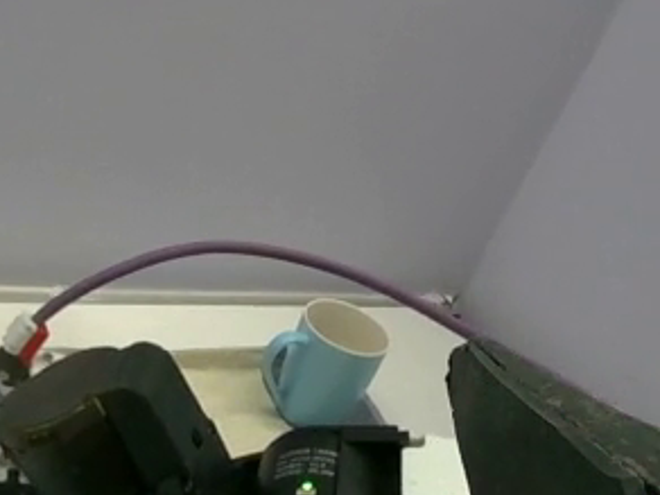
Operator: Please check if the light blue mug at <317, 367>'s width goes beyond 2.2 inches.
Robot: yes
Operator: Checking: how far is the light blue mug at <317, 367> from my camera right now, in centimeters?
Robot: 76.4
